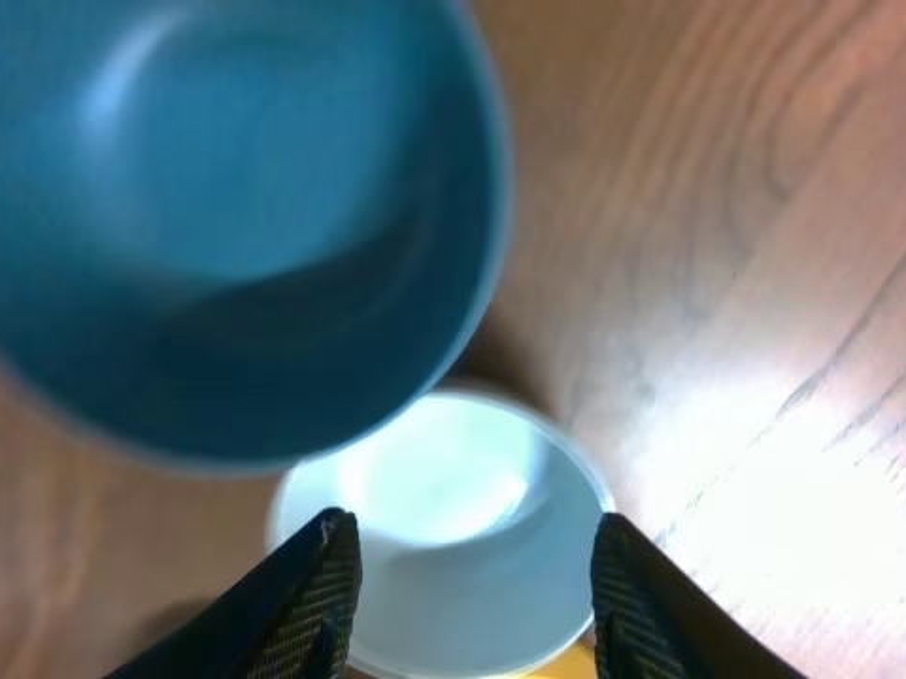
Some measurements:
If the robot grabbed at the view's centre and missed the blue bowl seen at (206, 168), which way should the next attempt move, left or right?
Left.
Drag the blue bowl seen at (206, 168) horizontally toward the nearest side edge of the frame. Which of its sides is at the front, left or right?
Left.
